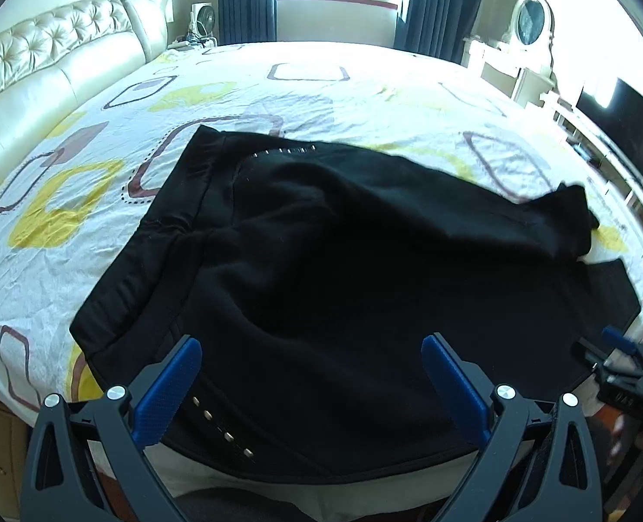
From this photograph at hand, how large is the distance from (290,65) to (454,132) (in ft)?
2.01

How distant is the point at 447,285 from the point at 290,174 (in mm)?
187

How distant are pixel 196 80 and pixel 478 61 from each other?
298.4 centimetres

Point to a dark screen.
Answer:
[624,123]

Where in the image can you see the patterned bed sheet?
[72, 188]

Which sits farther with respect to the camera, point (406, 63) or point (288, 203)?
point (406, 63)

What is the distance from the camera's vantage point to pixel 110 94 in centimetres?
68.5

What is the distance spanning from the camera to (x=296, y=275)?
0.22m

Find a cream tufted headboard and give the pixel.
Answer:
[46,62]

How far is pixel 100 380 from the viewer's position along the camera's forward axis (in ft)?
0.49

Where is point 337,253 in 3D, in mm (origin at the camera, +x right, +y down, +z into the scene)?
(14, -6, 234)

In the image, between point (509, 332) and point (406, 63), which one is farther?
point (406, 63)

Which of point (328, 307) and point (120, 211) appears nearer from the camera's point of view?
point (328, 307)

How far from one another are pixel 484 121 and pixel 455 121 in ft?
0.49

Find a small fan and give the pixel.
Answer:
(202, 18)

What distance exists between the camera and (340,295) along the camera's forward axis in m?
0.22

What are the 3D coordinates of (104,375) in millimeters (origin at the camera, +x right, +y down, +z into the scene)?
(-179, 96, 151)

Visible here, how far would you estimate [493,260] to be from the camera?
0.26 meters

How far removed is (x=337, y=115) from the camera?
465 millimetres

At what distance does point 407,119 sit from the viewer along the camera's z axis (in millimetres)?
486

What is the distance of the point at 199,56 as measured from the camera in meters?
0.98
